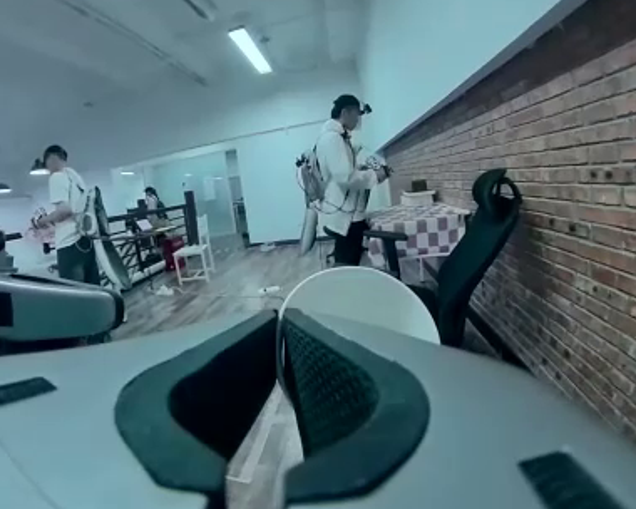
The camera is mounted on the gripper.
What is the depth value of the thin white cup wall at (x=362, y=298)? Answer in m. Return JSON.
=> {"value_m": 0.14}
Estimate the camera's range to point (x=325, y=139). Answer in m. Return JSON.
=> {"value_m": 1.58}
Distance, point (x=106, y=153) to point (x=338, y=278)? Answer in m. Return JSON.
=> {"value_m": 6.07}
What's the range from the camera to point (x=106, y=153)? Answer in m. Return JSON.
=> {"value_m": 3.85}
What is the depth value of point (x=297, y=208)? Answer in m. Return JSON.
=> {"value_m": 4.39}
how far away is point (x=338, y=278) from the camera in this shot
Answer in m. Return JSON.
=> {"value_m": 0.13}
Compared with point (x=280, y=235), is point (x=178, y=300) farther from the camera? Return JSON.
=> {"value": false}
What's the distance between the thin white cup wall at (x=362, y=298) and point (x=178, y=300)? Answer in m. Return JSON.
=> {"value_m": 2.97}
